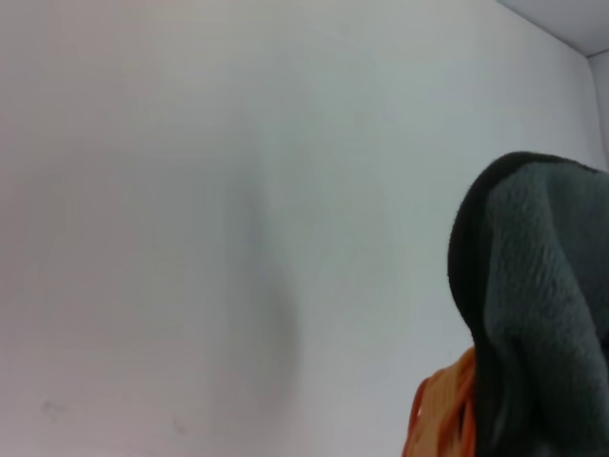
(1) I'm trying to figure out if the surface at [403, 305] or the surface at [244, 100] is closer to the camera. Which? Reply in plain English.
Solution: I'd say the surface at [244, 100].
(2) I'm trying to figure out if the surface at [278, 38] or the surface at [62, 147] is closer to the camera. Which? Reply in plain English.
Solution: I'd say the surface at [62, 147].
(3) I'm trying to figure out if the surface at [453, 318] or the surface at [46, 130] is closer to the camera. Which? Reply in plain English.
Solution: I'd say the surface at [46, 130].
